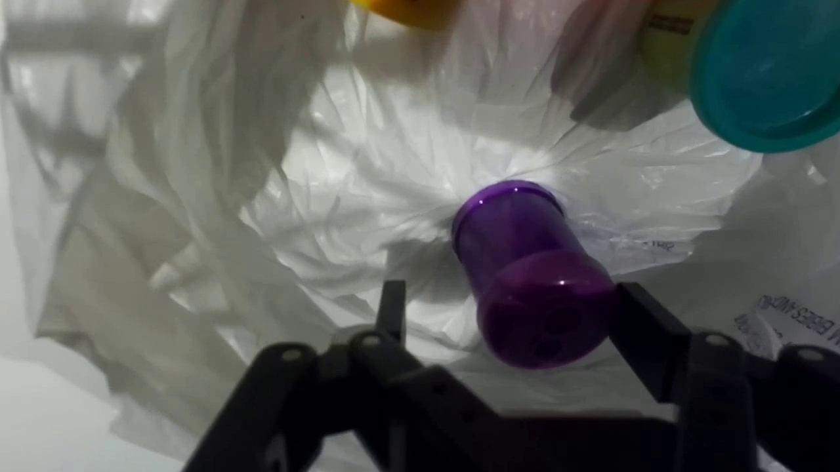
> is the purple container @ [543, 287] thinner than 1.7 cm across
Return a boolean.
False
> The purple container @ [543, 287] — how long is it?
Around 7.2 cm
> How far does the teal lid @ [765, 61] lie from the point of view of this shot?
Around 12.5 cm
